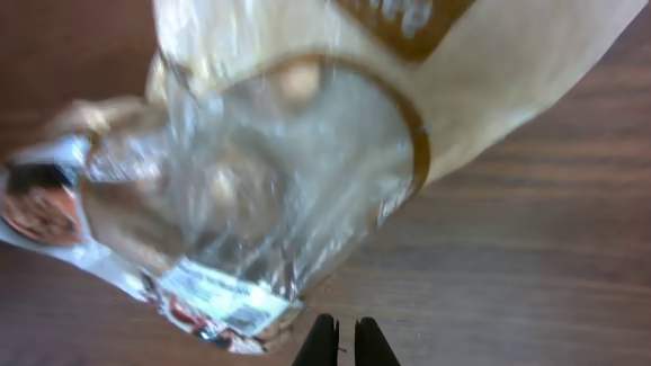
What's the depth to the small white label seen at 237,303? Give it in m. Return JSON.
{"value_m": 0.157}
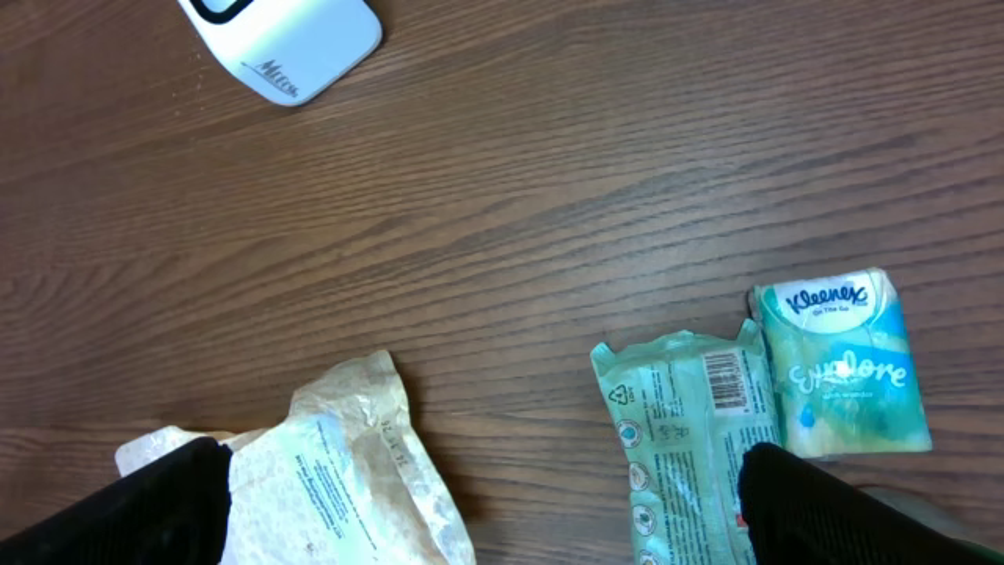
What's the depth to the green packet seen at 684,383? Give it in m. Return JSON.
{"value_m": 0.232}
